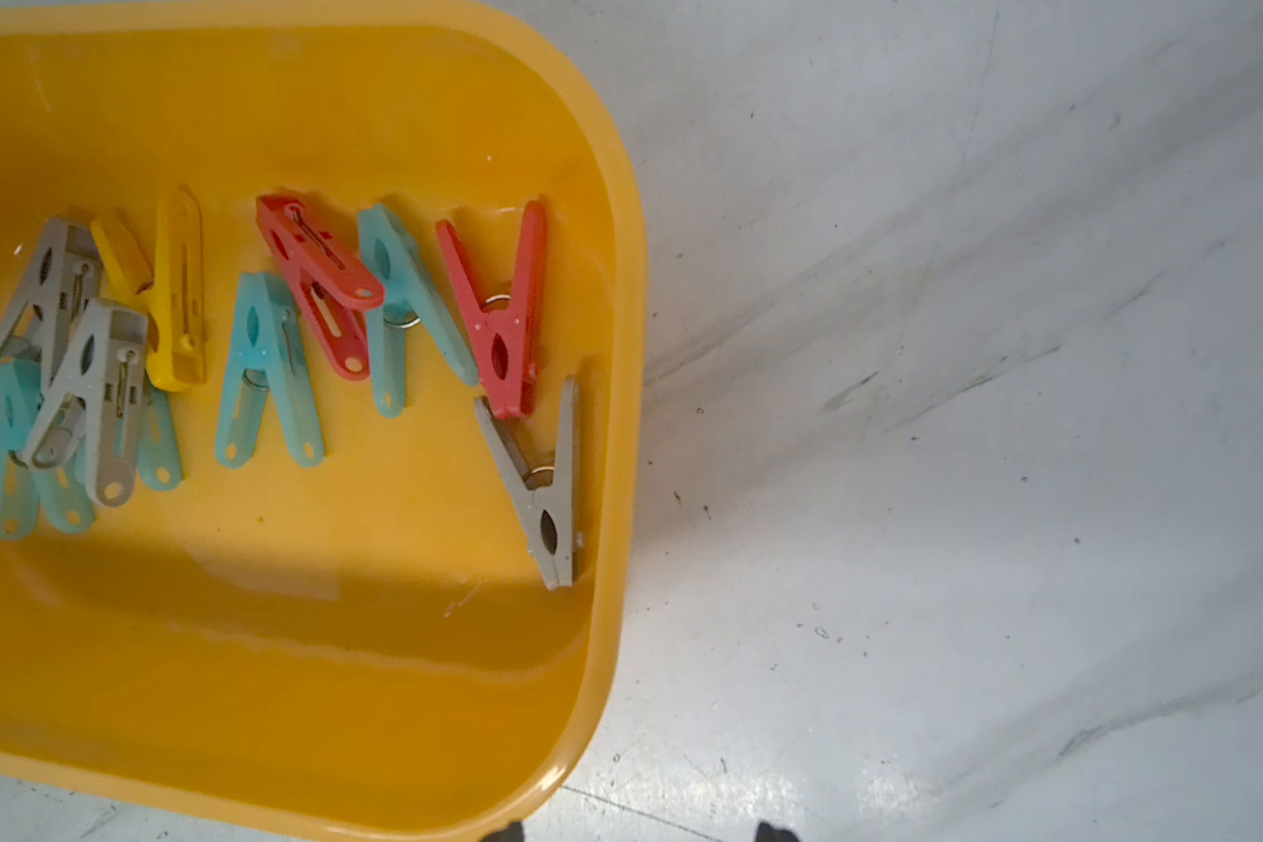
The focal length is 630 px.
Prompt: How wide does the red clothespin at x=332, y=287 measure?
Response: 0.9 inches

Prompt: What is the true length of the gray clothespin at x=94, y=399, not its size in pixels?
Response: 1.8 inches

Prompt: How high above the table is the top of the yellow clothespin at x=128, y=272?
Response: 0.6 inches

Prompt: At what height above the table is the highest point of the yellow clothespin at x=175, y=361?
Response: 0.6 inches

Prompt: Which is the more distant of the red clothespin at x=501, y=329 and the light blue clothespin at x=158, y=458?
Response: the light blue clothespin

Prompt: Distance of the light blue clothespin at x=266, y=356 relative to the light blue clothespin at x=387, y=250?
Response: 1.9 inches

